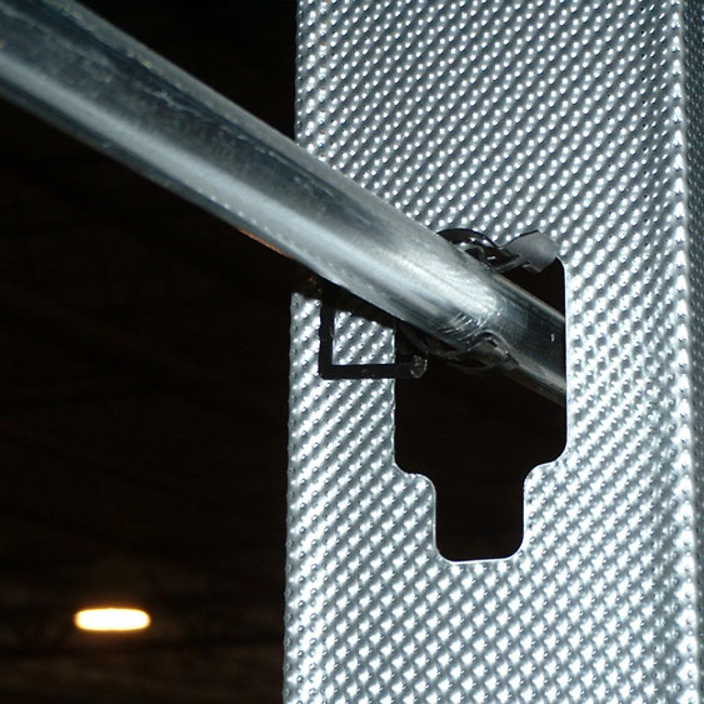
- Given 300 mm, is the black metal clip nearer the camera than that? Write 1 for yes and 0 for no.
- 0
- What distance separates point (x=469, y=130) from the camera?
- Point (x=469, y=130) sits about 457 mm away.
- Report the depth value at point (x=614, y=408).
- The depth is 453 mm.
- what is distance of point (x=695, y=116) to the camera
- I'd estimate 455 mm.
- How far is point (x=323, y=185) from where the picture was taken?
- 445 mm from the camera.
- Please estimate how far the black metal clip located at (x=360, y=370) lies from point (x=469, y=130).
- That's roughly 58 mm.
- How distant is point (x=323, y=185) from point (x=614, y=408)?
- Close to 79 mm.
